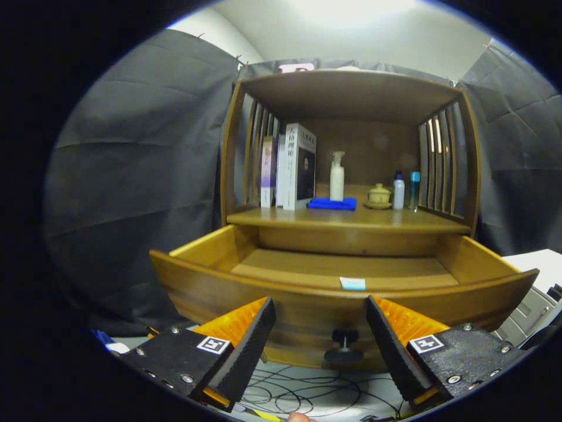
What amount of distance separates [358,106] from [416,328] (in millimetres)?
622

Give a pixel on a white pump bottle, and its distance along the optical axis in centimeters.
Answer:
(337, 176), 55.3 centimeters

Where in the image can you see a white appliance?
[542, 290]

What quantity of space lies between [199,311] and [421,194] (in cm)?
70.2

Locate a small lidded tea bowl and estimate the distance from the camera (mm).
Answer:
(379, 195), 501 mm

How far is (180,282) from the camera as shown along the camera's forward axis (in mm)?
190

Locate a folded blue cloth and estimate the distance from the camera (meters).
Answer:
[332, 203], 0.529 meters

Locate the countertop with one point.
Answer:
(349,218)

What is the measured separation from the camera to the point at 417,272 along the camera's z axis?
30.7 cm

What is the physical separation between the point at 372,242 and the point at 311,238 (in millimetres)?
151

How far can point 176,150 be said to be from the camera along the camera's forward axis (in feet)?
2.823

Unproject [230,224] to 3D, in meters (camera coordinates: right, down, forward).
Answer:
(-0.110, 0.033, 0.403)

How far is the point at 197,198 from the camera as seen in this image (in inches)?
38.22

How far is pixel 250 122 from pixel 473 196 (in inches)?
22.52

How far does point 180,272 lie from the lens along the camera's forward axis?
0.604ft

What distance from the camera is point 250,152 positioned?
48.6 centimetres

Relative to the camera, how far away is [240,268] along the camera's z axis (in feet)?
1.304

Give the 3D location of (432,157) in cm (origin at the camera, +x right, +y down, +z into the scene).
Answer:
(45.6, -20.0, 43.4)

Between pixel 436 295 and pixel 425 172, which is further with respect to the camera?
pixel 425 172

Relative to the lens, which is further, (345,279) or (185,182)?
(185,182)

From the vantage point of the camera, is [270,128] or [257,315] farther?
[270,128]

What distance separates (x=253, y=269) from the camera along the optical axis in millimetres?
395
